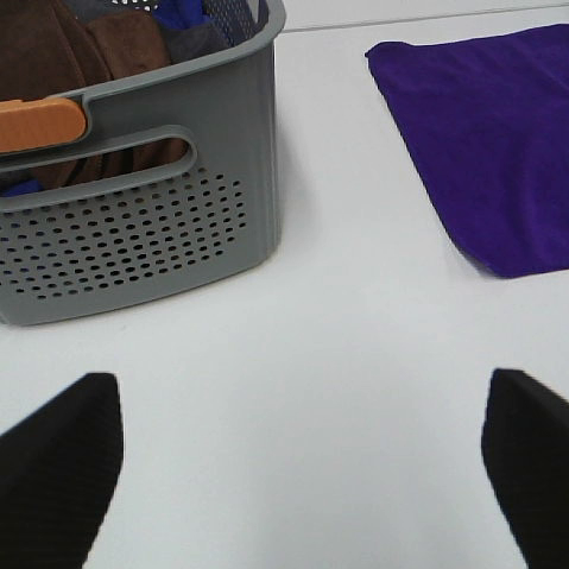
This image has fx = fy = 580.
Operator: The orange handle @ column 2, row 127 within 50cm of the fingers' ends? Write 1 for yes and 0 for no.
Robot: 1
